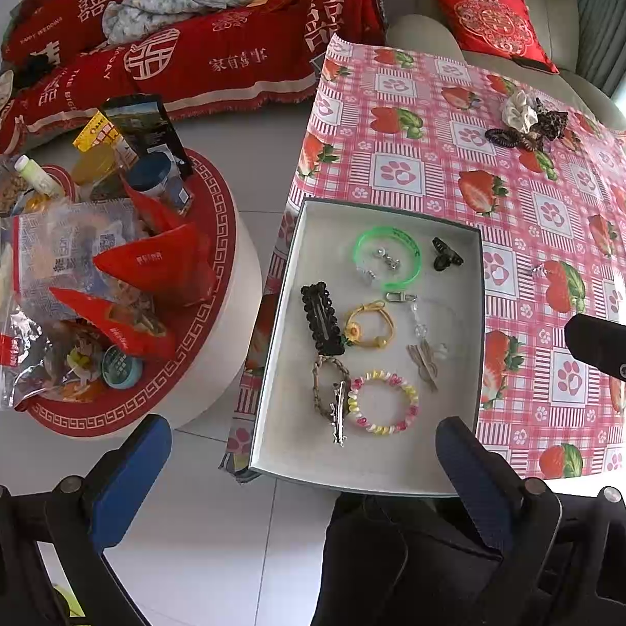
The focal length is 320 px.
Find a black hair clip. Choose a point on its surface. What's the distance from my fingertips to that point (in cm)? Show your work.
Where the fingertips would meet: pixel (301, 408), depth ≈ 13.1 cm
Black hair clip: pixel (317, 300), depth ≈ 33.1 cm
Ahead = object depth − fingertip depth = 33.1 − 13.1 = 20.0 cm
Right of the fingertips ≈ 1.6 cm
Down from the fingertips ≈ -6.1 cm
Total distance = √(ahead² + right² + down²) = √(20.0² + 1.6² + (-6.1)²) = 21.0 cm
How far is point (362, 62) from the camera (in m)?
0.463
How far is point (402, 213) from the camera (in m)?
0.330
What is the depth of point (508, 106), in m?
0.386
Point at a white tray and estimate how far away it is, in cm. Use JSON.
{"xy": [294, 446], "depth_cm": 30.4}
